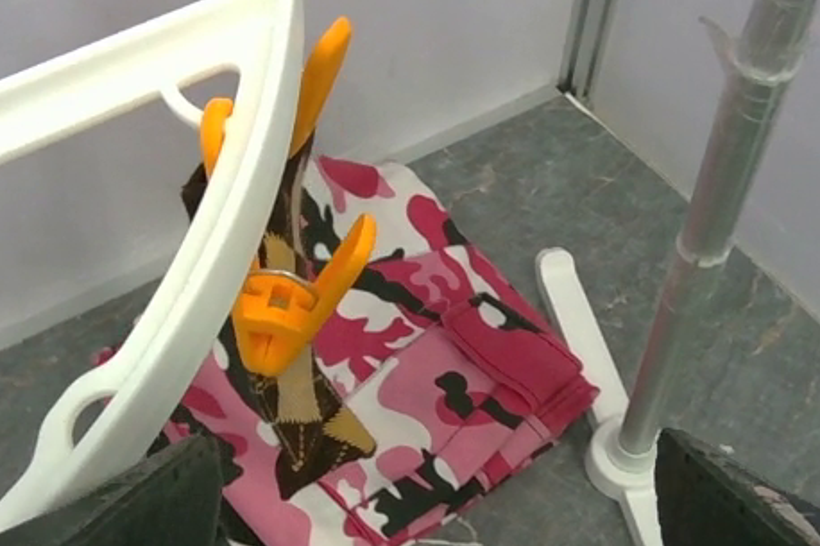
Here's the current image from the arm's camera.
Operator: In which lateral direction, left or right, does the smooth silver metal pole seen at (763,59) sit relative to the gripper?
Robot: right
Operator: Tell me how much farther the gripper must advance to line up with the smooth silver metal pole seen at (763,59).
Robot: 6.2 inches
Operator: how far till the fingertips are even with the pink camouflage cloth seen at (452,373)
Robot: 10.4 inches
Operator: For the pink camouflage cloth, what's the left/right correction for the gripper?
Robot: 0.3 inches to the right
